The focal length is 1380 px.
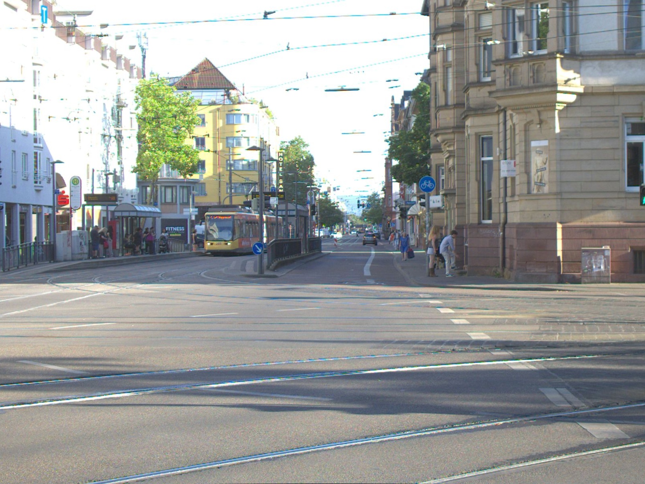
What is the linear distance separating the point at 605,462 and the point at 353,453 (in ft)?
5.41

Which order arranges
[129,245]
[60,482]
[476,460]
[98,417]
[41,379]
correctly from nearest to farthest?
[60,482]
[476,460]
[98,417]
[41,379]
[129,245]

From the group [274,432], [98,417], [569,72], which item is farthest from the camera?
[569,72]

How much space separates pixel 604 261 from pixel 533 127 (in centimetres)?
442

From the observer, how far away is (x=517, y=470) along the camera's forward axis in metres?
8.69

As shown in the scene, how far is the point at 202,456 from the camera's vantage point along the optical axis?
9130 mm

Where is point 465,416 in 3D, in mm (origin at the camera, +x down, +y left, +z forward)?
(1393, -1156, 11145)

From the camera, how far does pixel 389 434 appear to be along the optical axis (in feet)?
33.3

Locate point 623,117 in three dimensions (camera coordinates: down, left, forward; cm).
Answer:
(-347, -843, 3873)

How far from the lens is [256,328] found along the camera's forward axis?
68.5 feet

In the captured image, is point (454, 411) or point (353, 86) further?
point (353, 86)

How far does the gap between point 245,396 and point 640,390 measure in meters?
3.62

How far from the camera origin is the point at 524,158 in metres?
42.7

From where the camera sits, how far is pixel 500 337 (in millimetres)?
18944

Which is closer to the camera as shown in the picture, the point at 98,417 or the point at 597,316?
the point at 98,417

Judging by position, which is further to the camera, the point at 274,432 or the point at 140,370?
the point at 140,370

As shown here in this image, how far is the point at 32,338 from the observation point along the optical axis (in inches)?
757

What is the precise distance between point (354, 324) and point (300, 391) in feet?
29.7

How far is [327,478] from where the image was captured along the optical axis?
837 cm

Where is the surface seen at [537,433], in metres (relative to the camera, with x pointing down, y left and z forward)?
(1.40, -1.58, 10.17)

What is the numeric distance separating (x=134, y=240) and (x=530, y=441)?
229 feet

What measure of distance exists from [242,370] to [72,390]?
220cm

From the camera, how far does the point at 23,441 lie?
32.0ft
